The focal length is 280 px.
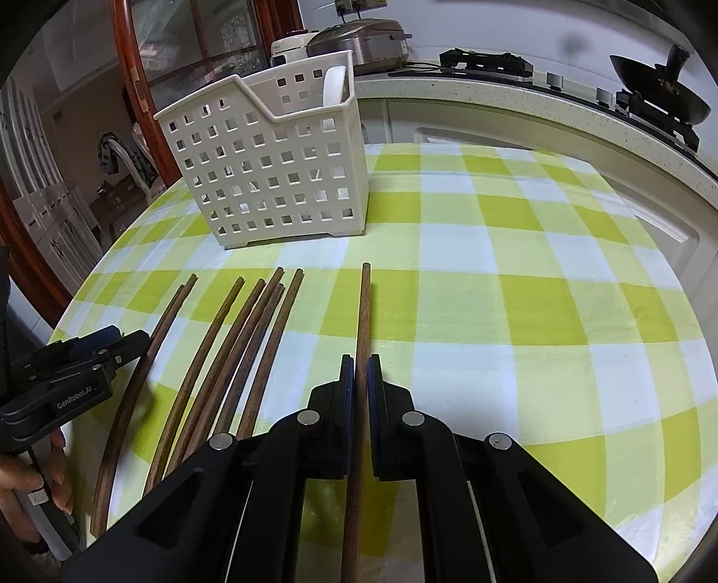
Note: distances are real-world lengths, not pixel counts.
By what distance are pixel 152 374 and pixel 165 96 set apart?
10.788 feet

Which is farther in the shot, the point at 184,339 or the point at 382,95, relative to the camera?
the point at 382,95

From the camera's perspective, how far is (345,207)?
0.679 feet

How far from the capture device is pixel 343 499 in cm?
10.1

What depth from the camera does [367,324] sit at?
154 millimetres

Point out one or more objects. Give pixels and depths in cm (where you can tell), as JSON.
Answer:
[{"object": "wok", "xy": [660, 102]}, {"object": "single chopstick", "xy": [364, 314], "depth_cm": 16.0}, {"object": "holder", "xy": [277, 178], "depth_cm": 19.0}, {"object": "white spoon handle", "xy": [333, 84], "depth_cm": 17.6}, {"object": "kitchen counter", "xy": [538, 102], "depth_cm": 28.4}]

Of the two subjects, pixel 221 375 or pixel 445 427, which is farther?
pixel 221 375

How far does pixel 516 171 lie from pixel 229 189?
321mm

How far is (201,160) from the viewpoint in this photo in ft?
0.582

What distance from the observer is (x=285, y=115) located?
5.90 inches

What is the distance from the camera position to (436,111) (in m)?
0.429

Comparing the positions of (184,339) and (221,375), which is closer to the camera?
(221,375)

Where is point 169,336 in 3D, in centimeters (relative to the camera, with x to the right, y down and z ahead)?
(-15.3, 3.6, 18.4)

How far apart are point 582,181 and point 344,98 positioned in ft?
1.051

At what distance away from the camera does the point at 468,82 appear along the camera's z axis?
336 mm

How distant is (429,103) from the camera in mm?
422

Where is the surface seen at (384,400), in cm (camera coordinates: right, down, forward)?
(0.9, 3.7, 8.9)

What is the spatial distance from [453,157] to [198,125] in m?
0.302
